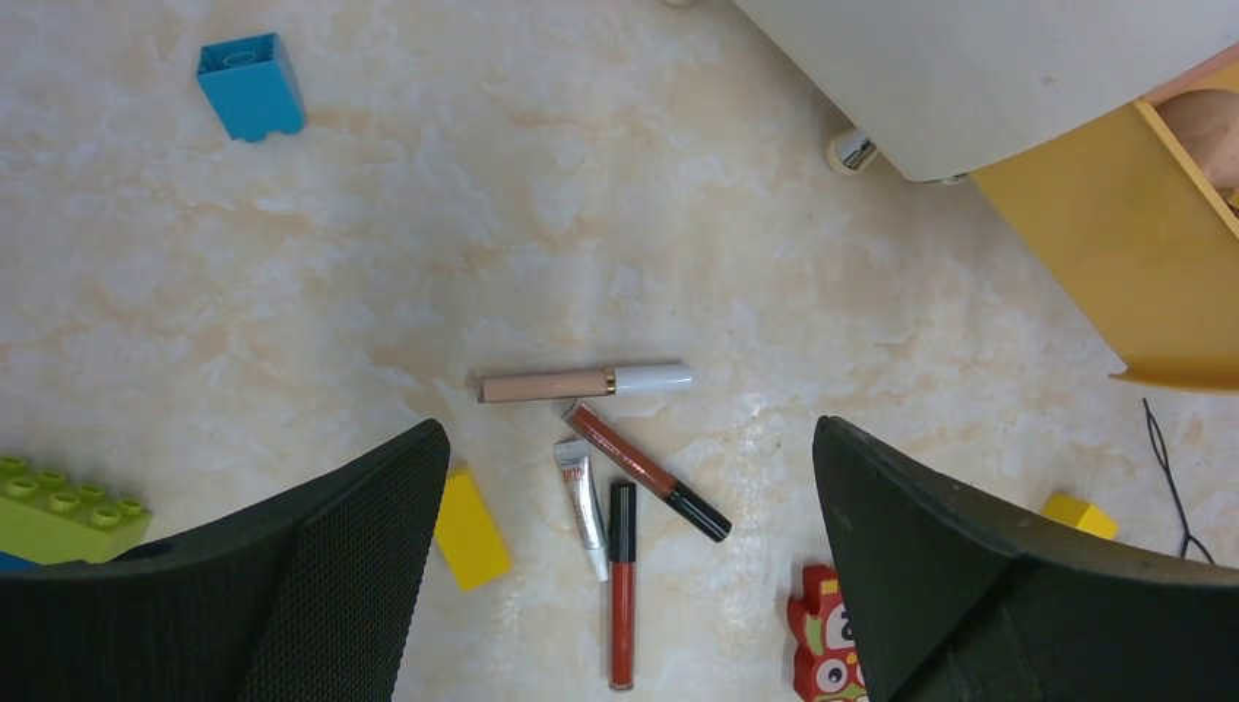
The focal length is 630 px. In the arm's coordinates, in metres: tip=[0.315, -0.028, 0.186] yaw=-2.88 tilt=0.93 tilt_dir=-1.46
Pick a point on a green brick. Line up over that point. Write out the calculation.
Green brick: at (66, 522)
Spot straight below the gripper: (562, 404)
Offset right in the picture: about -0.197 m
Offset up in the picture: about -0.045 m
Picture right, in the arm's axes = (cos(yaw), sin(yaw)) = (cos(-2.88), sin(-2.88)) = (-0.966, -0.259)
Picture up, in the arm's axes = (-sin(yaw), cos(yaw)) = (0.259, -0.966)
Move = offset right * picture right + offset up * picture up = -0.197 * (-0.966, -0.259) + (-0.045) * (0.259, -0.966) = (0.179, 0.094) m
Goal = tip + move = (0.315, -0.028) + (0.179, 0.094) = (0.494, 0.066) m
Distance to move = sqrt(0.179^2 + 0.094^2) = 0.202 m
Lined up before moving (within 0.02 m)? 0.202 >= 0.02, so no
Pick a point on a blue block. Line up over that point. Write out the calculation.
Blue block: at (247, 81)
Spot straight below the gripper: (562, 404)
Offset right in the picture: about -0.135 m
Offset up in the picture: about 0.133 m
Picture right, in the arm's axes = (cos(yaw), sin(yaw)) = (cos(-2.88), sin(-2.88)) = (-0.966, -0.259)
Picture up, in the arm's axes = (-sin(yaw), cos(yaw)) = (0.259, -0.966)
Move = offset right * picture right + offset up * picture up = -0.135 * (-0.966, -0.259) + 0.133 * (0.259, -0.966) = (0.165, -0.094) m
Goal = tip + move = (0.315, -0.028) + (0.165, -0.094) = (0.480, -0.122) m
Distance to move = sqrt(0.165^2 + (-0.094)^2) = 0.190 m
Lined up before moving (within 0.02 m)? 0.190 >= 0.02, so no
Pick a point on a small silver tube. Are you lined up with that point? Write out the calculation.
Small silver tube: at (574, 467)
Spot straight below the gripper: (562, 404)
Offset right in the picture: about 0.006 m
Offset up in the picture: about -0.031 m
Picture right, in the arm's axes = (cos(yaw), sin(yaw)) = (cos(-2.88), sin(-2.88)) = (-0.966, -0.259)
Picture up, in the arm's axes = (-sin(yaw), cos(yaw)) = (0.259, -0.966)
Move = offset right * picture right + offset up * picture up = 0.006 * (-0.966, -0.259) + (-0.031) * (0.259, -0.966) = (-0.014, 0.028) m
Goal = tip + move = (0.315, -0.028) + (-0.014, 0.028) = (0.301, 0.000) m
Distance to move = sqrt((-0.014)^2 + 0.028^2) = 0.031 m
Lined up (within 0.02 m)? 0.031 >= 0.02, so no
